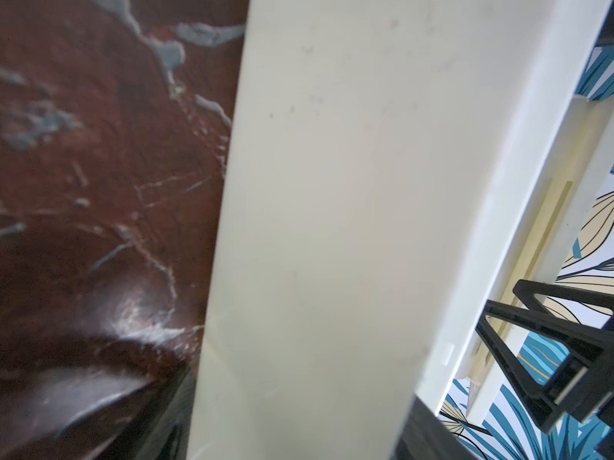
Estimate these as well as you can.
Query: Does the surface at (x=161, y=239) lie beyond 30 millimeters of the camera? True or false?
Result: true
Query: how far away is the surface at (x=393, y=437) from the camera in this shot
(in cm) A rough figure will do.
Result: 7 centimeters
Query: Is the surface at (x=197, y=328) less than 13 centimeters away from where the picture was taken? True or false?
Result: true
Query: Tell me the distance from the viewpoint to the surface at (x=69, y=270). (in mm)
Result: 56 millimeters
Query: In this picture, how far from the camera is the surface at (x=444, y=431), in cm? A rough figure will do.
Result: 7 centimeters
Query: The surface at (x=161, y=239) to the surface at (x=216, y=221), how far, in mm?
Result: 17 millimeters
